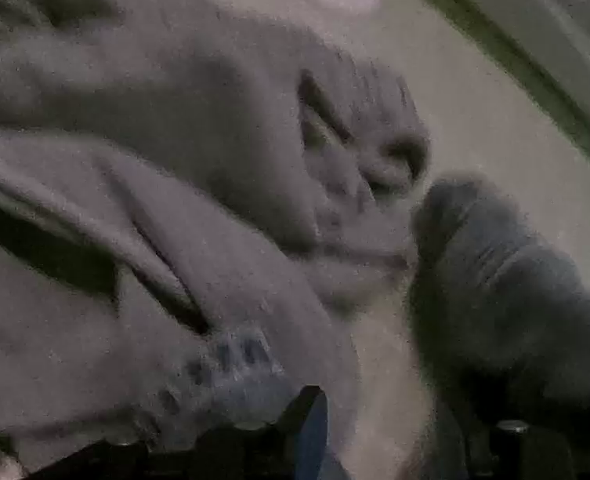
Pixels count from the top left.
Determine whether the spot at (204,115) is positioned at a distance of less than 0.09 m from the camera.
No.
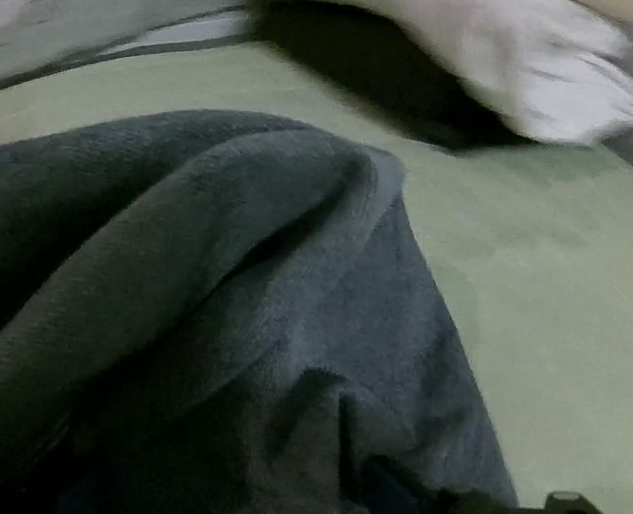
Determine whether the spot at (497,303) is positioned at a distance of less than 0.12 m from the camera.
No.
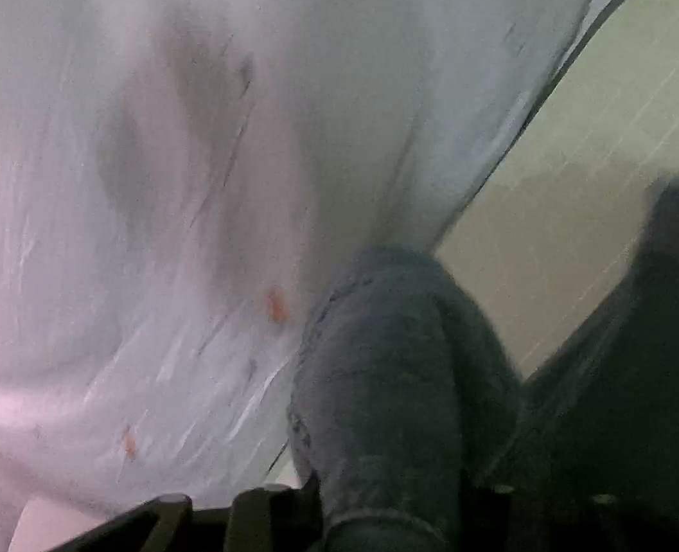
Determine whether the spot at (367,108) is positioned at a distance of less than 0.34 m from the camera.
No.
